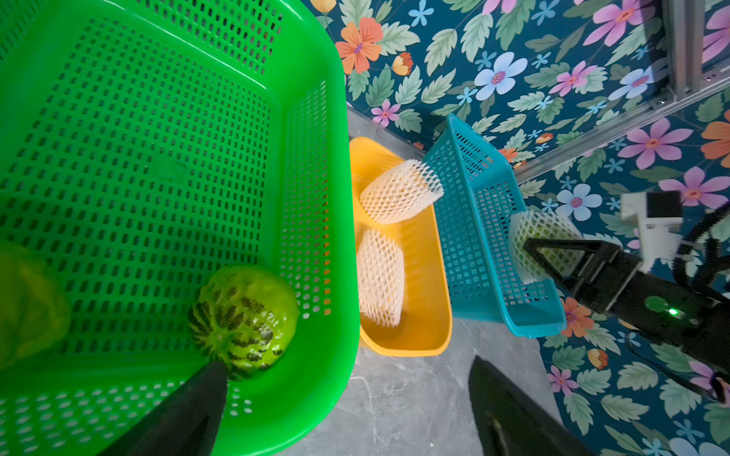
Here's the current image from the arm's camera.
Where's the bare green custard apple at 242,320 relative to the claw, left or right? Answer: Should be left.
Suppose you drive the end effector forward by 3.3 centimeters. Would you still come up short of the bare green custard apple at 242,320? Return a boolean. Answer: true
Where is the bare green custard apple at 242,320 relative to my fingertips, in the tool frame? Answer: Shift 6.9 centimeters to the left, 3.2 centimeters down and 5.6 centimeters forward.
